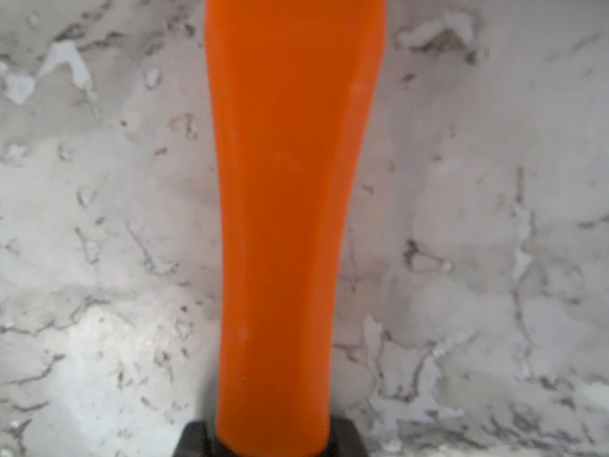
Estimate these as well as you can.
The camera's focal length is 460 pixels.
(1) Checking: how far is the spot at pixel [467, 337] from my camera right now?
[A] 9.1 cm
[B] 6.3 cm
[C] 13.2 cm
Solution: A
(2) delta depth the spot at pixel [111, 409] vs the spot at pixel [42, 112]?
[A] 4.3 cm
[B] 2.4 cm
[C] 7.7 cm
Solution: B
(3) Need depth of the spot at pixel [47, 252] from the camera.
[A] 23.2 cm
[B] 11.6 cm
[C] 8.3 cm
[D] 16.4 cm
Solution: C
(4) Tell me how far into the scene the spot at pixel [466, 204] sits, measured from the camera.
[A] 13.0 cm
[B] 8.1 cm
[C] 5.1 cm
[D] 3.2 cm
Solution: B
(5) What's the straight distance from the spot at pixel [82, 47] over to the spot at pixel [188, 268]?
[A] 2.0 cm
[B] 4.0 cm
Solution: B
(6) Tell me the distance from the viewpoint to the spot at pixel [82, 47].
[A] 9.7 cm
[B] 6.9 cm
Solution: B
